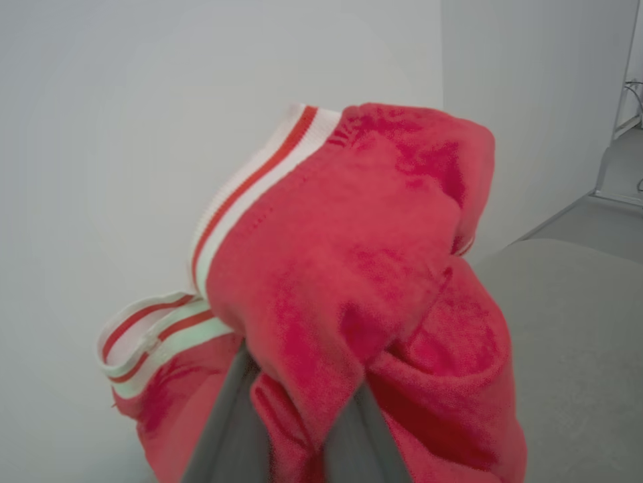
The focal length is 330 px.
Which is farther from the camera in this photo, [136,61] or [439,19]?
[439,19]

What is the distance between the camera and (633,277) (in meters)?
0.539

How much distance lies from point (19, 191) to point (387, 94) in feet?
1.786

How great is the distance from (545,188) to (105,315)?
118.8 centimetres

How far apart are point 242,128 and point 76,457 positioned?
581mm

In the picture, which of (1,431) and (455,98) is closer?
(1,431)

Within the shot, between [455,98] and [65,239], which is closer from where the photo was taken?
[65,239]

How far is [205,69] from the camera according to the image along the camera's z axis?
40.1cm

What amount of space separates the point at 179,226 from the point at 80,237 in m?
0.121

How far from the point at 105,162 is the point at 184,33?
0.605 feet

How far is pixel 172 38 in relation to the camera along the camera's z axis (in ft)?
1.216

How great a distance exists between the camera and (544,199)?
1.066 m

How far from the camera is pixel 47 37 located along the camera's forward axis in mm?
306

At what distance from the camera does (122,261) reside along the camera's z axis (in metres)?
0.425

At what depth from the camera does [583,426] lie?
0.370 meters

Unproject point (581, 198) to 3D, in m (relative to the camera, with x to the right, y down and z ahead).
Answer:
(0.927, -0.155, 1.217)

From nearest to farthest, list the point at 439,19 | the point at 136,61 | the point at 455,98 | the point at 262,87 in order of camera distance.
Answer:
the point at 136,61, the point at 262,87, the point at 439,19, the point at 455,98

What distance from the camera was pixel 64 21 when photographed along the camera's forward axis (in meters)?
0.309

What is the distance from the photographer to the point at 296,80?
470 mm

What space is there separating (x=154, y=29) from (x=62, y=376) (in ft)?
1.575

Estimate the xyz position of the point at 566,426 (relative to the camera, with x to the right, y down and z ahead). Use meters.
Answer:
(0.268, 0.203, 0.373)

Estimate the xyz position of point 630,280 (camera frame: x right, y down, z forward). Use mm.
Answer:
(485, 62, 535)

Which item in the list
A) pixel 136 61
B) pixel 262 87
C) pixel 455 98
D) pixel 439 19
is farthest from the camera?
pixel 455 98
